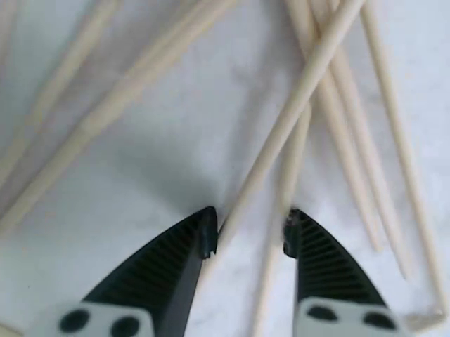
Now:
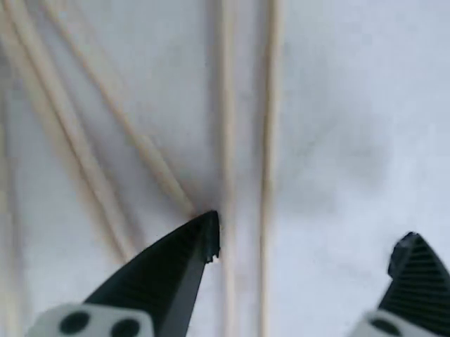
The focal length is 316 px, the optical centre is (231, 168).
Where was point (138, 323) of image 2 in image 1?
on the gripper
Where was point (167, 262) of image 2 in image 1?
on the gripper
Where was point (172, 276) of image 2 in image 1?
on the gripper
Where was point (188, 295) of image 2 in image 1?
on the gripper
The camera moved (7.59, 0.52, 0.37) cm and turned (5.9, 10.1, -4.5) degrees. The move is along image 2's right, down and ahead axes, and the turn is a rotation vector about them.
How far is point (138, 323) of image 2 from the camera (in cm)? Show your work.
In image 1: it moves with the camera, so can't triangulate
Depth by eye ≈ 7.4 cm
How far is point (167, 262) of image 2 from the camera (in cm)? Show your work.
In image 1: it moves with the camera, so can't triangulate
Depth by eye ≈ 10.0 cm
